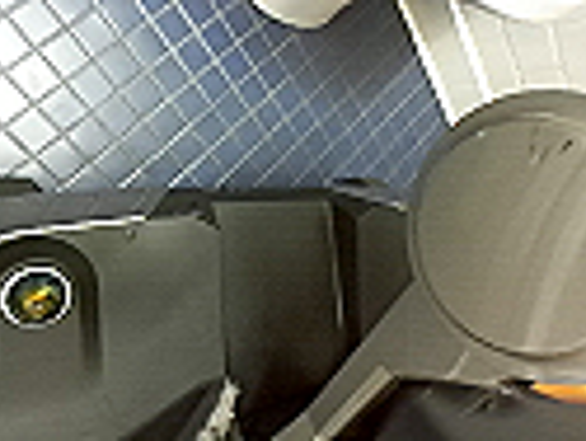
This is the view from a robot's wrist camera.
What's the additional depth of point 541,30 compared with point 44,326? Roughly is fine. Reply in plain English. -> It's 39 cm deeper.
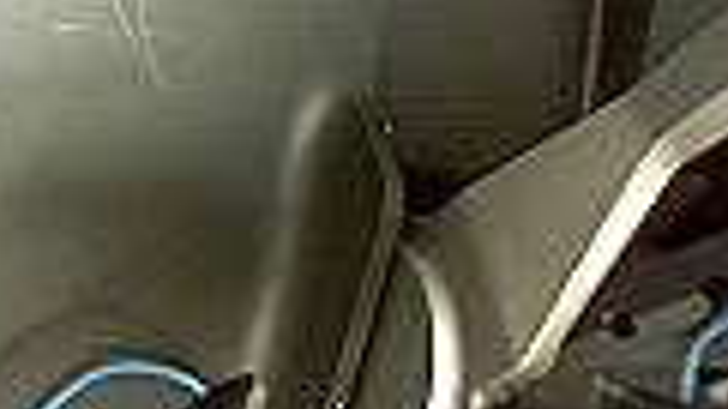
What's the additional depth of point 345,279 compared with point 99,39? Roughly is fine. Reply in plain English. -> It's 4 cm deeper.
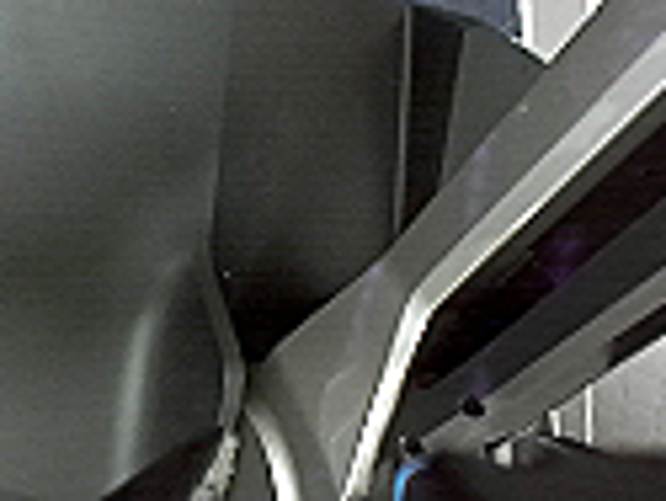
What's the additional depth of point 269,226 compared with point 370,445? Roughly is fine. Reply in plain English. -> It's 12 cm deeper.
